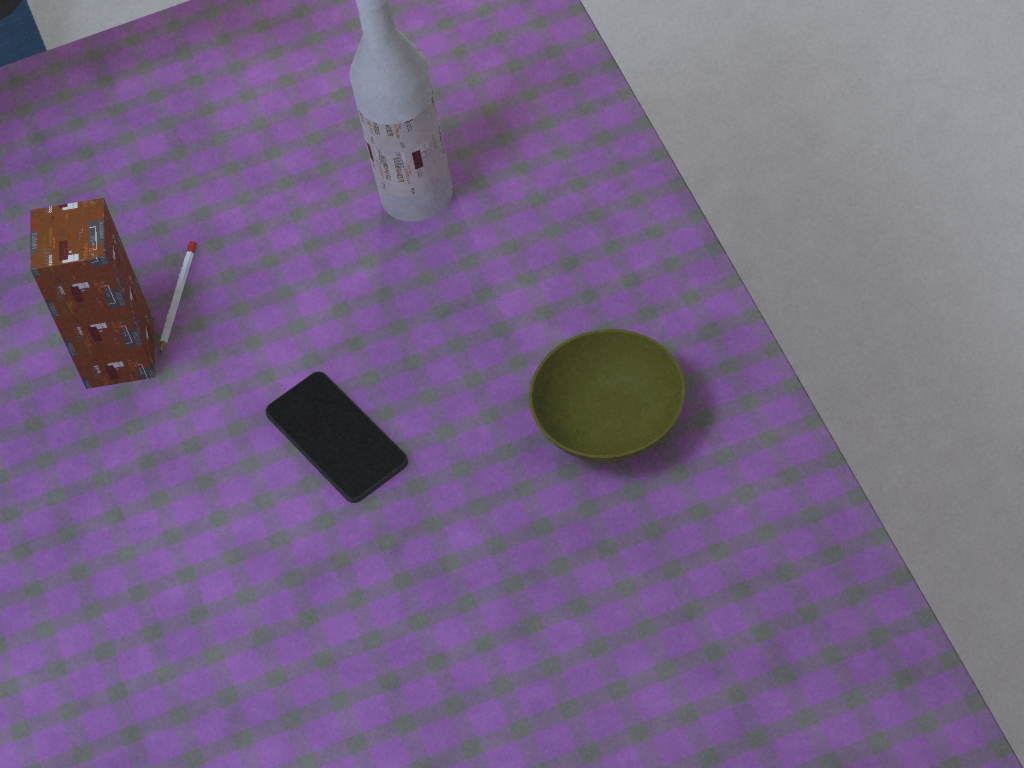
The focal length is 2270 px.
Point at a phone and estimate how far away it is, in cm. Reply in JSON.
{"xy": [336, 437], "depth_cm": 217.2}
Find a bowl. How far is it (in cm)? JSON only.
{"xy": [607, 395], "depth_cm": 217.0}
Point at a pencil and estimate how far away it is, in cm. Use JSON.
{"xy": [177, 295], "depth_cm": 229.5}
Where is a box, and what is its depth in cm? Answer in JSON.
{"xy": [92, 292], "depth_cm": 212.9}
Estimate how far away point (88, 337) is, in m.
2.183
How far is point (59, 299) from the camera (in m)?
2.132
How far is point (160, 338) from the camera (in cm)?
227.0
